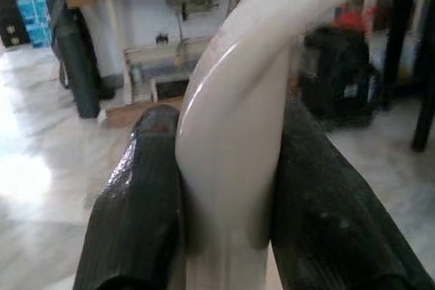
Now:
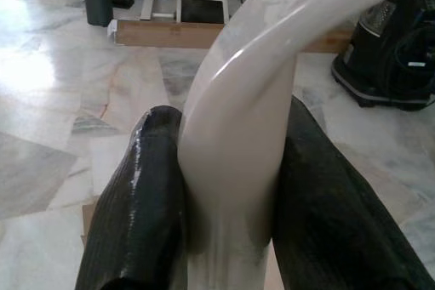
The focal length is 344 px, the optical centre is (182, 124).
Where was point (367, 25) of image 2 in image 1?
[306, 69]
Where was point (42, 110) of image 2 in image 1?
[55, 195]
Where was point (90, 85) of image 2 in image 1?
[92, 166]
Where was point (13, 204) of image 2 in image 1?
[46, 275]
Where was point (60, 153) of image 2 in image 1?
[78, 225]
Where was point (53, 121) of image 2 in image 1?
[66, 201]
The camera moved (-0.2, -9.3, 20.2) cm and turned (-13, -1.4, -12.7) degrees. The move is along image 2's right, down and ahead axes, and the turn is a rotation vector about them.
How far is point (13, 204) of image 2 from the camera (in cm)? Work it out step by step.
In image 1: (46, 275)
Lens distortion: small
Corrected for the turn = (46, 275) rotated by (13, 1.4, 12.7) degrees = (44, 159)
Disparity in y = 159 - 204 = -45 px
Pixels from centre = 159 - 124 = 35 px
Depth = (focal length * move down - pixels from centre * move ahead) / disparity = (344 * (-9.3) - 35 * 20.2) / (-45) = (-3199.2 - 707) / (-45) = -3906.2 / (-45) = 86.8 cm
